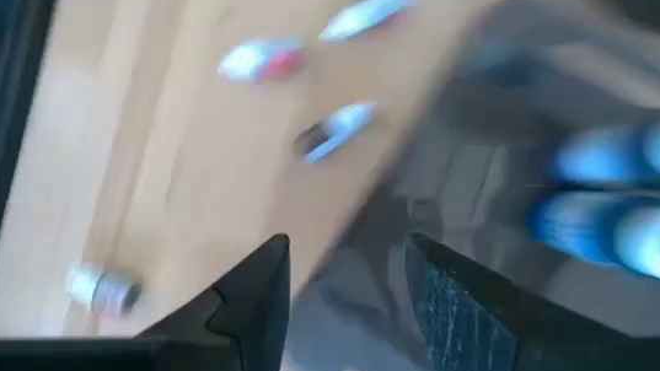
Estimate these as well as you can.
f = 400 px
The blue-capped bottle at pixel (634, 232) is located 4.7 in from the end effector's fingertips.
